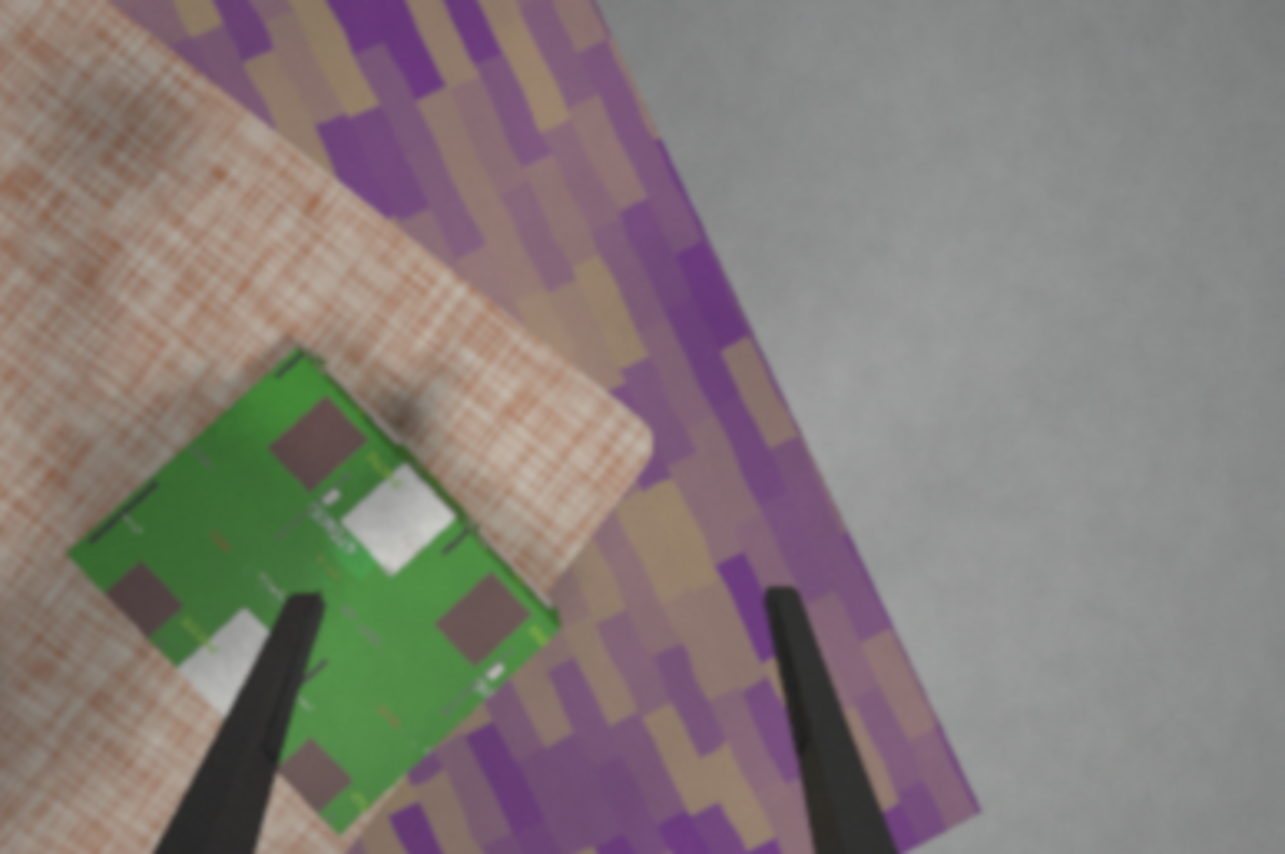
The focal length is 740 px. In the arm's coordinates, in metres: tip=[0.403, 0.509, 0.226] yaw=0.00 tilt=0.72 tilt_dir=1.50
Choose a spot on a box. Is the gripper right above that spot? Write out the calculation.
Box: pixel (342, 534)
Going straight down, the gripper lands at: (549, 495)
Error right in the picture ~ -0.077 m
Error up in the picture ~ -0.010 m
Picture right, in the arm's axes = (cos(yaw), sin(yaw)) = (cos(0.00), sin(0.00)) = (1.000, 0.000)
Picture up, in the arm's axes = (-sin(yaw), cos(yaw)) = (0.000, 1.000)
Move = error right * picture right + error up * picture up = -0.077 * (1.000, 0.000) + (-0.010) * (0.000, 1.000) = (-0.077, -0.010) m
New position = tip + move = (0.403, 0.509) + (-0.077, -0.010) = (0.326, 0.499) m
Length of the move = sqrt((-0.077)**2 + (-0.010)**2) = 0.078 m
Lined up (within 0.02 m)? 0.078 >= 0.02, so no
